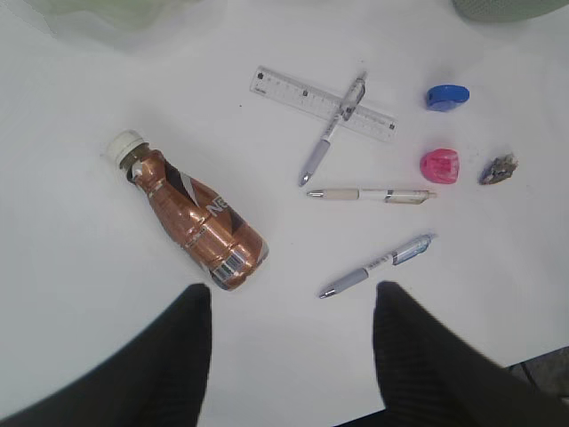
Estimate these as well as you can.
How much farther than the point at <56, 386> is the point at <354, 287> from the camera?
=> Approximately 3.0 inches.
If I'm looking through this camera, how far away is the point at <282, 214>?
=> Approximately 17.5 inches.
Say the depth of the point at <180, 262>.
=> Approximately 16.3 inches.
